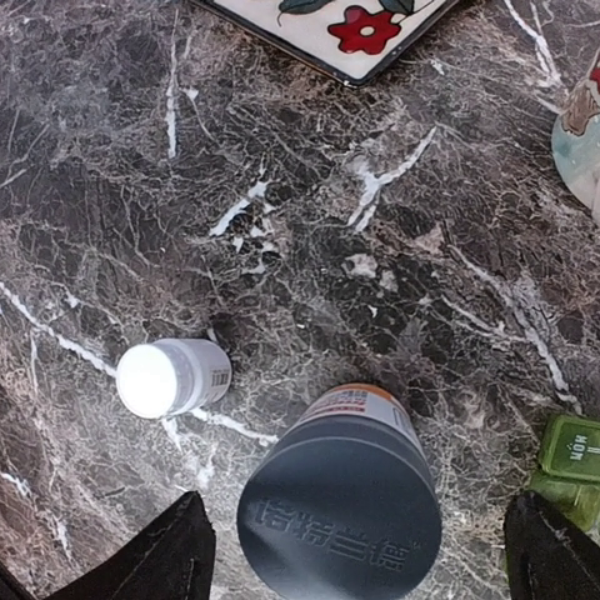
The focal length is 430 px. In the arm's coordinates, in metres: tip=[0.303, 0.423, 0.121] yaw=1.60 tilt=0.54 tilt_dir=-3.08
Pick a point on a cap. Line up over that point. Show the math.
Cap: at (341, 501)
Going straight down, the gripper lands at: (359, 518)
Gap right in the image ≈ -0.004 m
Gap up in the image ≈ 0.004 m
Image right, in the arm's axes = (cos(yaw), sin(yaw)) = (cos(1.60), sin(1.60)) = (-0.029, 1.000)
Image up, in the arm's axes = (-sin(yaw), cos(yaw)) = (-1.000, -0.029)
Move = gap right × image right + gap up × image up = -0.004 × (-0.029, 1.000) + 0.004 × (-1.000, -0.029) = (-0.004, -0.004) m
Goal = tip + move = (0.303, 0.423) + (-0.004, -0.004) = (0.299, 0.419) m
Length of the move = √((-0.004)² + (-0.004)²) = 0.006 m
Lined up before moving (within 0.02 m)? 0.006 < 0.02, so yes
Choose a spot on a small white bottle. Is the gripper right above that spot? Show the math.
Small white bottle: at (171, 376)
Going straight down, the gripper lands at: (359, 518)
Gap right in the image ≈ -0.070 m
Gap up in the image ≈ 0.029 m
Image right, in the arm's axes = (cos(yaw), sin(yaw)) = (cos(1.60), sin(1.60)) = (-0.029, 1.000)
Image up, in the arm's axes = (-sin(yaw), cos(yaw)) = (-1.000, -0.029)
Move = gap right × image right + gap up × image up = -0.070 × (-0.029, 1.000) + 0.029 × (-1.000, -0.029) = (-0.027, -0.071) m
Goal = tip + move = (0.303, 0.423) + (-0.027, -0.071) = (0.276, 0.352) m
Length of the move = √((-0.027)² + (-0.071)²) = 0.076 m
Lined up (within 0.02 m)? 0.076 ≥ 0.02, so no
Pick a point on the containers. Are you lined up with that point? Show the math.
Containers: at (595, 475)
Going straight down, the gripper lands at: (359, 518)
Gap right in the image ≈ 0.109 m
Gap up in the image ≈ -0.023 m (measured parallel to the ground, though from here the point appears above the landing spot)
Image right, in the arm's axes = (cos(yaw), sin(yaw)) = (cos(1.60), sin(1.60)) = (-0.029, 1.000)
Image up, in the arm's axes = (-sin(yaw), cos(yaw)) = (-1.000, -0.029)
Move = gap right × image right + gap up × image up = 0.109 × (-0.029, 1.000) + (-0.023) × (-1.000, -0.029) = (0.020, 0.110) m
Goal = tip + move = (0.303, 0.423) + (0.020, 0.110) = (0.323, 0.533) m
Length of the move = √(0.020² + 0.110²) = 0.112 m
Lined up (within 0.02 m)? 0.112 ≥ 0.02, so no
